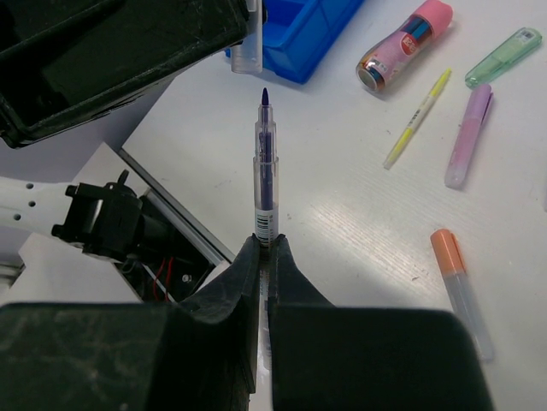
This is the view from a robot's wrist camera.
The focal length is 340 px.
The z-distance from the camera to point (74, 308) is 3.4 cm.
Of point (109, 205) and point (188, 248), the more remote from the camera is point (188, 248).
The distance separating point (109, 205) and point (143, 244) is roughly 7.5 cm.
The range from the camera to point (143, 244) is 43.1 cm.
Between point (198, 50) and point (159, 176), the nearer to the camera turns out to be point (198, 50).
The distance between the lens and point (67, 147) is 61.6 cm.
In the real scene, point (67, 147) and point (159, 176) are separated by 21.1 cm, point to point.
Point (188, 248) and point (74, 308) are 45.1 cm apart.
